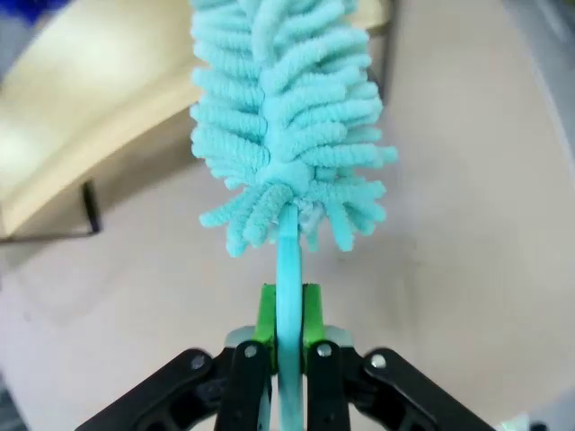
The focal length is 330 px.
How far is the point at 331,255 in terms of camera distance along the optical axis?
1.121ft

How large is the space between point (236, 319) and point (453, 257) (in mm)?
255

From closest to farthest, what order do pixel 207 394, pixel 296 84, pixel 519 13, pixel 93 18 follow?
1. pixel 207 394
2. pixel 296 84
3. pixel 93 18
4. pixel 519 13

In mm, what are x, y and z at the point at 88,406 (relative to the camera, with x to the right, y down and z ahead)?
(-372, 344, 456)

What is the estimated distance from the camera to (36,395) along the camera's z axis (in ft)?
1.65

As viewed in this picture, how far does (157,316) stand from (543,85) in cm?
56.5

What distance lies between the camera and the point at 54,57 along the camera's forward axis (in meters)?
0.23

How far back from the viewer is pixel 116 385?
430mm

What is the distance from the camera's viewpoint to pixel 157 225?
15.37 inches

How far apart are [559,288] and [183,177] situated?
47.3cm

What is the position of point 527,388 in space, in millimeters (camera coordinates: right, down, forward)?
(303, 211, 292)

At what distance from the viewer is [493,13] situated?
0.908 feet

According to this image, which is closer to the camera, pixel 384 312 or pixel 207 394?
pixel 207 394

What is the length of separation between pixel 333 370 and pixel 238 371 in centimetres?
3.0

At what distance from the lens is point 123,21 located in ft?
0.70

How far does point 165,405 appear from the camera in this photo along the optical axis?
0.266 feet

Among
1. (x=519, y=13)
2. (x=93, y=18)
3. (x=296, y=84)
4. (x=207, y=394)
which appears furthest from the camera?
(x=519, y=13)

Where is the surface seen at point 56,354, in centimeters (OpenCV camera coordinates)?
(-43.7, 25.0, 46.6)

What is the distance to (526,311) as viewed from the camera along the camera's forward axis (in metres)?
0.29

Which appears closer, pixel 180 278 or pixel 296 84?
pixel 296 84

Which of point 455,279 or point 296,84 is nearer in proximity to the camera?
point 296,84

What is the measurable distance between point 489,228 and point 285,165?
28.1 cm

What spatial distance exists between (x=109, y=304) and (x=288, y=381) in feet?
1.34
